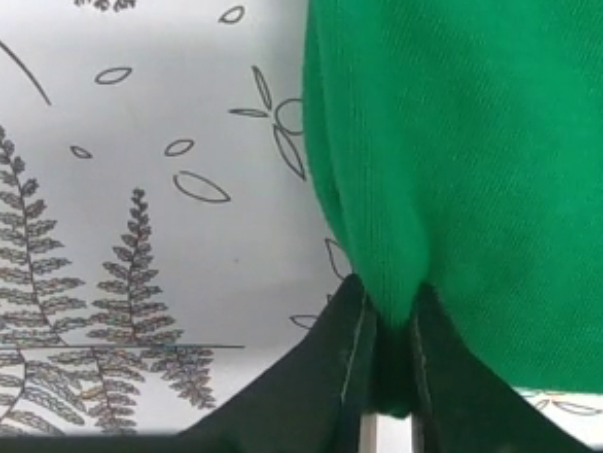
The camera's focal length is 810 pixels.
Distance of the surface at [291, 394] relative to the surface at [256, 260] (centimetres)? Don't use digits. six centimetres
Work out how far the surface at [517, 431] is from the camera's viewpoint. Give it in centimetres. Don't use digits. eight centimetres
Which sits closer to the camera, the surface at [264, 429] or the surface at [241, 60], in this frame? the surface at [264, 429]
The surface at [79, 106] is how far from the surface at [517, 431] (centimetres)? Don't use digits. nine centimetres
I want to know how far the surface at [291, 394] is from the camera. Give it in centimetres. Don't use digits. nine centimetres
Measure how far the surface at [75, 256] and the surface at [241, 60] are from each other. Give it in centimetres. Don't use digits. five centimetres
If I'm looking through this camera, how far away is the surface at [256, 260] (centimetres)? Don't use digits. fifteen centimetres
